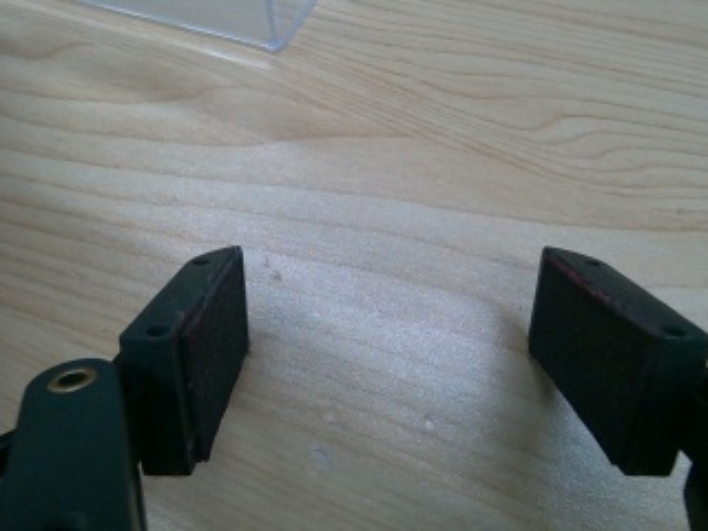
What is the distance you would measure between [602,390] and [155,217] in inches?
4.21

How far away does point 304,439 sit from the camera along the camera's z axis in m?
0.098

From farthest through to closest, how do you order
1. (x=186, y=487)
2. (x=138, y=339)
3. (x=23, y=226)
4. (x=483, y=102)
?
(x=483, y=102) > (x=23, y=226) > (x=186, y=487) > (x=138, y=339)

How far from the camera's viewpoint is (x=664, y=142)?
0.138 m

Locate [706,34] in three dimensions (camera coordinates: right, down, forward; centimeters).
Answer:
(11.8, -7.8, 16.1)

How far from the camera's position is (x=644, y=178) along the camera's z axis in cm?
13.2

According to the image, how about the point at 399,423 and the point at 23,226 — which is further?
the point at 23,226

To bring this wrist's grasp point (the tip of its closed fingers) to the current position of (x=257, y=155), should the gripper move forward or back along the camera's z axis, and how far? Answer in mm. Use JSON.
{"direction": "forward", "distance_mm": 21}

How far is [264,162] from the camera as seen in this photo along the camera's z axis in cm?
13.2

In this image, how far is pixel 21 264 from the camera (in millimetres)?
117

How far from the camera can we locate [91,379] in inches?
2.50

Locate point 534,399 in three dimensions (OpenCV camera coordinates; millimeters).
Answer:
(38, 29, 103)

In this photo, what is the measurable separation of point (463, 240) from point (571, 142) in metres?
0.048

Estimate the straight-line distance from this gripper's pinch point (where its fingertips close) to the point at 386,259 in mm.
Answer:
10

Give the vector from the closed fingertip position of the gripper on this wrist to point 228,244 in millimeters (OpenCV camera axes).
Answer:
(-39, -12, 8)

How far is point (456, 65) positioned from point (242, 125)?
7.0 centimetres

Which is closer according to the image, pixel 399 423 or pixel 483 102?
pixel 399 423

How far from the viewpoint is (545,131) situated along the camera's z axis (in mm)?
139

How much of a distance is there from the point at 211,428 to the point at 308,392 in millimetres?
30

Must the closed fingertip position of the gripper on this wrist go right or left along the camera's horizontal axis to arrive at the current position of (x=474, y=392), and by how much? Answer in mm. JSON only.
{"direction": "right", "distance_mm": 18}

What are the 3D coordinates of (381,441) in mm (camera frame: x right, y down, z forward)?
(6, 36, 98)

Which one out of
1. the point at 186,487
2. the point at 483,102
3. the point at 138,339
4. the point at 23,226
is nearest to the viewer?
the point at 138,339

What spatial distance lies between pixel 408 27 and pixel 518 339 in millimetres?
111

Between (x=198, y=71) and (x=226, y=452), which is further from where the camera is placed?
(x=198, y=71)

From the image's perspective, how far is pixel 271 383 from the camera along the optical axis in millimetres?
104

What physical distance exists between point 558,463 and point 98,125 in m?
0.147

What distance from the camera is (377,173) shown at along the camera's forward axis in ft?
0.430
